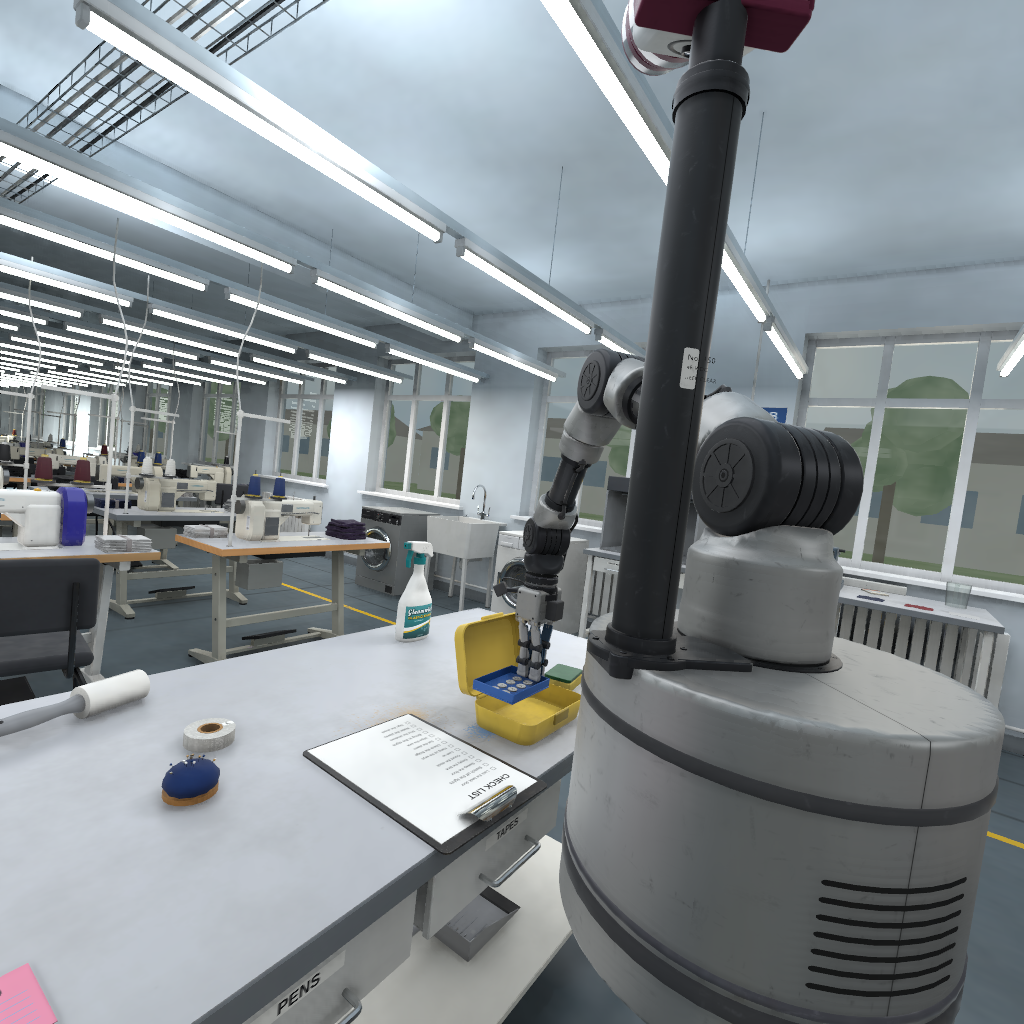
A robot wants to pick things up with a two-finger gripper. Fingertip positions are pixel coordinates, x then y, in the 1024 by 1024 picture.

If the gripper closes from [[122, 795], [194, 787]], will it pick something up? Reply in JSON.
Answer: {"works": false, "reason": "finger_hits_object"}

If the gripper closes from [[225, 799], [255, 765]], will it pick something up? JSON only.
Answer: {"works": false, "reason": "misses"}

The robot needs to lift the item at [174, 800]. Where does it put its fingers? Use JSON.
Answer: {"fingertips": [[155, 790], [224, 781]]}

